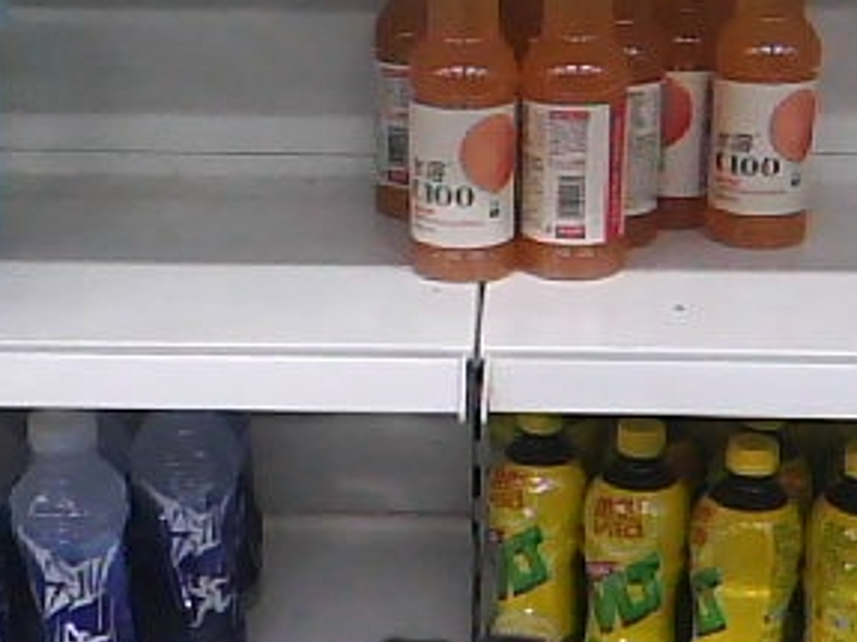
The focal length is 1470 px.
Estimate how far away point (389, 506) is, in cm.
121.6
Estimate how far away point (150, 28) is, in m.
1.07
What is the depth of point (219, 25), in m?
1.06
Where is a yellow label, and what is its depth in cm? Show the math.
Location: (535, 500)
Edges: (498, 552), (578, 555)
Span in pixels = √((578 - 498)² + (555 - 552)²) = 80 px
Physical span ≈ 5.3 cm
Distance = focal length · physical span / span in pixels = 1470 · 5.3 / 80 = 97.4 cm
